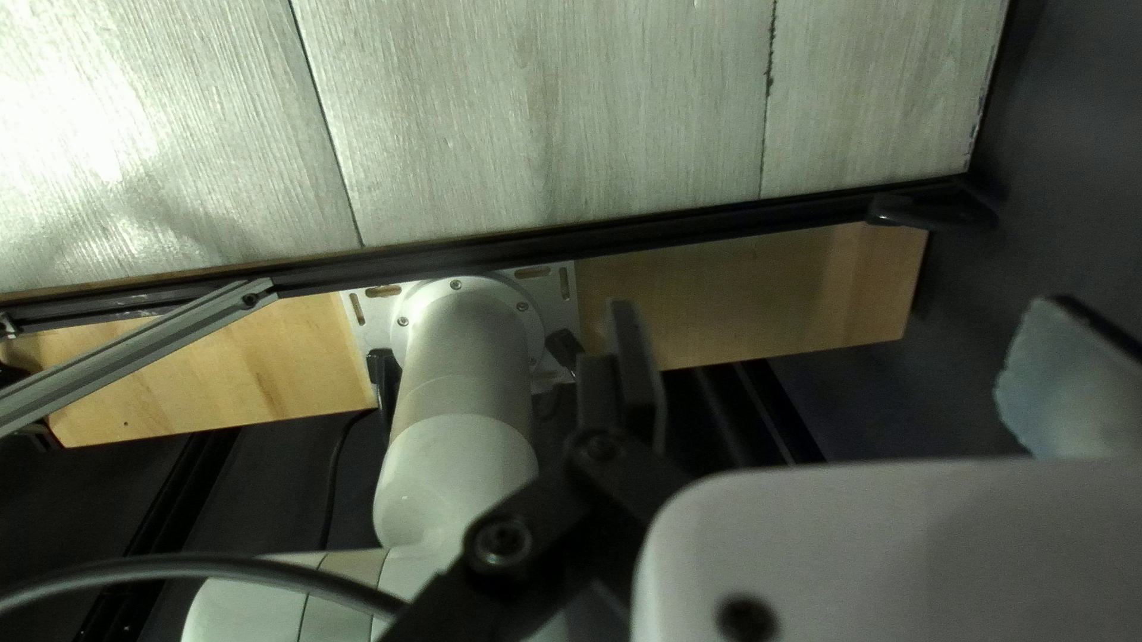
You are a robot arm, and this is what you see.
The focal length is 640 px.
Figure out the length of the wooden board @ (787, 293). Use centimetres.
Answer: 28.5 centimetres.
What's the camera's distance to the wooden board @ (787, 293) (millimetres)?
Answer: 540 millimetres.
